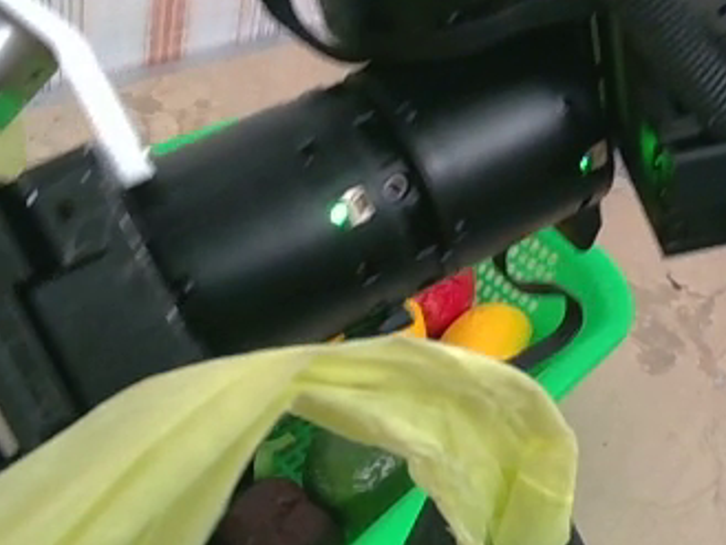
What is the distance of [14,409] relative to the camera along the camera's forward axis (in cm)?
15.5

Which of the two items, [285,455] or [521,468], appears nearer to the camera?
[521,468]

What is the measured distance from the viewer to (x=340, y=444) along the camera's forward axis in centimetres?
42.8

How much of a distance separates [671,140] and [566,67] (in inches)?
1.40

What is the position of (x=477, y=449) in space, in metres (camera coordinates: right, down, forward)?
(0.012, 0.018, 0.091)

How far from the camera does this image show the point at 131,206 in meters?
0.174

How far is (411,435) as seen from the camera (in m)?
0.091

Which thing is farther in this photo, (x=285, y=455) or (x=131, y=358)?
(x=285, y=455)

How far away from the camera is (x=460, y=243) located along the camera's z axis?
194 mm

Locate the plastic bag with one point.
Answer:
(223, 429)

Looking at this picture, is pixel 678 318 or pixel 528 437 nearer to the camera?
pixel 528 437

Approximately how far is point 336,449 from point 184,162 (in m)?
0.265

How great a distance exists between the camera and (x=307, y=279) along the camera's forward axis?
18.3cm

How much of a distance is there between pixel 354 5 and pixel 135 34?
0.635 meters

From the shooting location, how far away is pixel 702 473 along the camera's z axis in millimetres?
549

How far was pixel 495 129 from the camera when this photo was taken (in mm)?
187

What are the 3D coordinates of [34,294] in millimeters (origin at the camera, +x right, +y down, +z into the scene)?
(-55, 3, 155)

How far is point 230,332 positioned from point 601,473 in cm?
40.9
